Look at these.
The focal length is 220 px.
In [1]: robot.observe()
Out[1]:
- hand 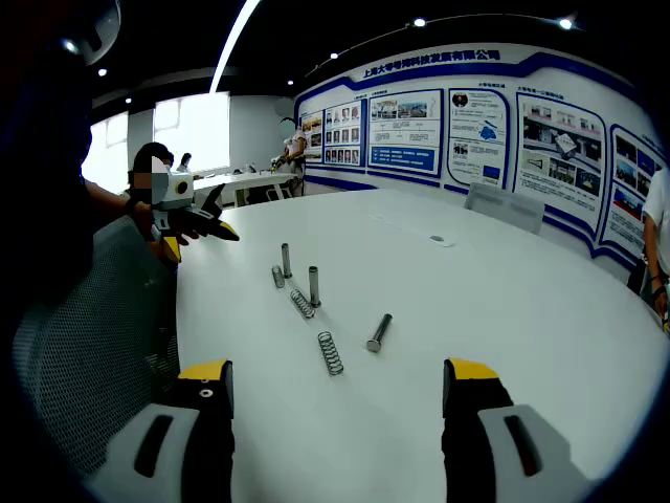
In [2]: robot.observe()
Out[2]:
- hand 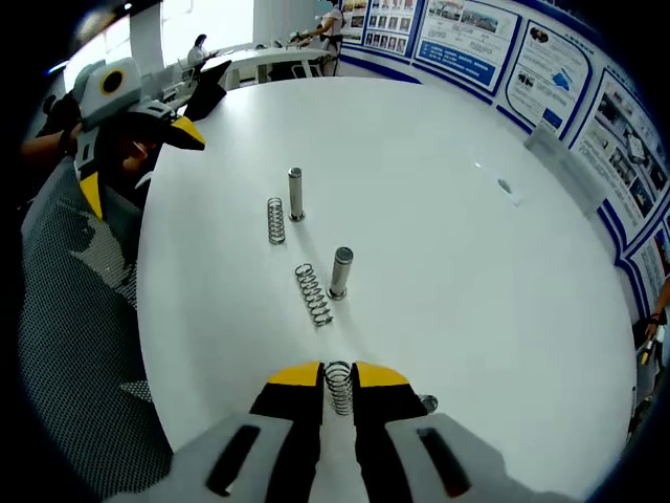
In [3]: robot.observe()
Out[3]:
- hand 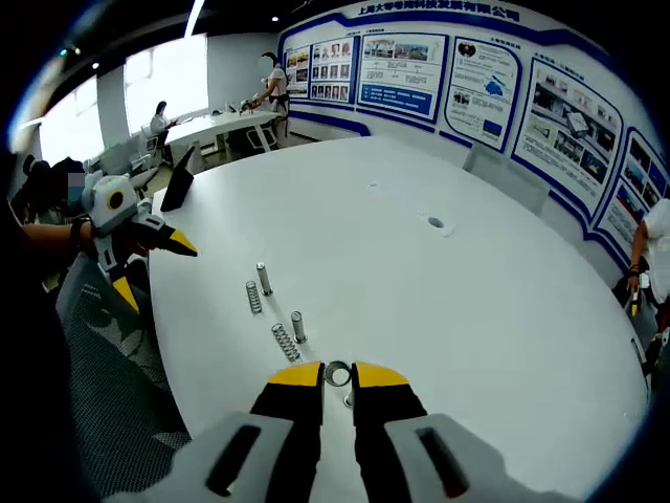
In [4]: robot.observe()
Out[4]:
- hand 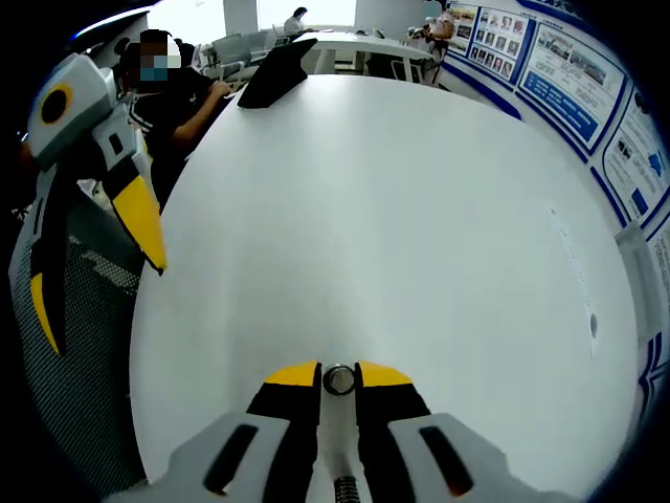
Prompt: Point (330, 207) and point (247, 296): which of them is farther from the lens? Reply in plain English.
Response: Between point (247, 296) and point (330, 207), the one that lies farther from the camera is point (330, 207).

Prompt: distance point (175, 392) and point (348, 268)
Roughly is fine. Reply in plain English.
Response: The real-world distance between point (175, 392) and point (348, 268) is approximately 18 cm.

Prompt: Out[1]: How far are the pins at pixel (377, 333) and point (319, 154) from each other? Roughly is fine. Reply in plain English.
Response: The segment joining the pins at pixel (377, 333) and point (319, 154) has a length of 409 cm.

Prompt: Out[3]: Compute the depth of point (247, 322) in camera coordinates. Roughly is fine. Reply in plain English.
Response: The z-distance from the camera to point (247, 322) is 28 cm.

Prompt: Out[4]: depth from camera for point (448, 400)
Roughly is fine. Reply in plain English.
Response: The camera sees point (448, 400) at a depth of 13 cm.

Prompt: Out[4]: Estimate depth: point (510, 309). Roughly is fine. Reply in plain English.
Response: The range from the camera to point (510, 309) is 16 cm.

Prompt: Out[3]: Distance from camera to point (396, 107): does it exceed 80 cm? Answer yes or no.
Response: Yes.

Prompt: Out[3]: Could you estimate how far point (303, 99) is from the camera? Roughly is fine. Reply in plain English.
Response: From where the picture was taken, point (303, 99) is about 305 cm away.

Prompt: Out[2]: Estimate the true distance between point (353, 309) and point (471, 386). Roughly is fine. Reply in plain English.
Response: Point (471, 386) lies at a distance from point (353, 309) of about 13 cm.

